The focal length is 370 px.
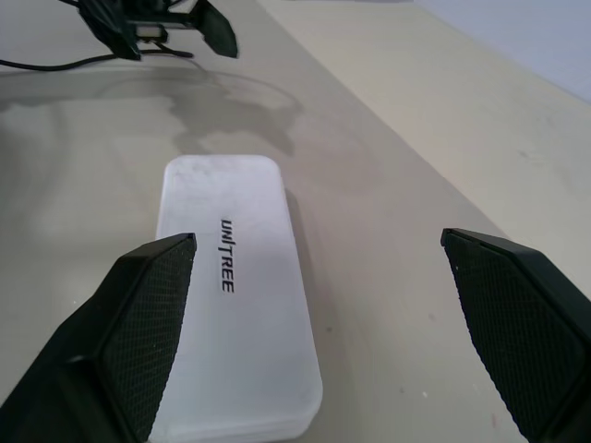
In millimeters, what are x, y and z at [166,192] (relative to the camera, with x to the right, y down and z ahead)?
(-84, -20, 245)

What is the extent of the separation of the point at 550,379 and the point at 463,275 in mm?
33

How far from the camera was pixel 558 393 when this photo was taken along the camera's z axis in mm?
60

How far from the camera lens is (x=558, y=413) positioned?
2.38 inches

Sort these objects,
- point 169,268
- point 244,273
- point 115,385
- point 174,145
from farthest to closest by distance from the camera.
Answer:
point 174,145
point 244,273
point 169,268
point 115,385

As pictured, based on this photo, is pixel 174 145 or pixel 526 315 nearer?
pixel 526 315

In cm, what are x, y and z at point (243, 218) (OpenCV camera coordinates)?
(-3.1, -0.2, 23.3)

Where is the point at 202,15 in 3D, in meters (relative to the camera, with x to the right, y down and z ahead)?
(-0.074, -0.172, 0.300)

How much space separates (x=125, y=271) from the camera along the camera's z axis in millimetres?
69

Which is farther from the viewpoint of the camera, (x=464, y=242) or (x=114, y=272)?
(x=464, y=242)

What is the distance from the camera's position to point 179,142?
1.148ft

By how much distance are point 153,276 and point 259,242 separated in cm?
14.8

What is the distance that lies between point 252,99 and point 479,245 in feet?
1.255

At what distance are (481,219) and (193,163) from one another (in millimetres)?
258

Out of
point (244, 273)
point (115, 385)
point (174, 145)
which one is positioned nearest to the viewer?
point (115, 385)

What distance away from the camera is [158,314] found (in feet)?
0.242

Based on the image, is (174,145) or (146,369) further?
(174,145)

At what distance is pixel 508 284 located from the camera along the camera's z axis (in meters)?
0.072

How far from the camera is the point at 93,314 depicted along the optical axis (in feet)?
0.198

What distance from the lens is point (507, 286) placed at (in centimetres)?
7.3

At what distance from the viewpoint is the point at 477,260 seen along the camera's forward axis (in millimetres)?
84
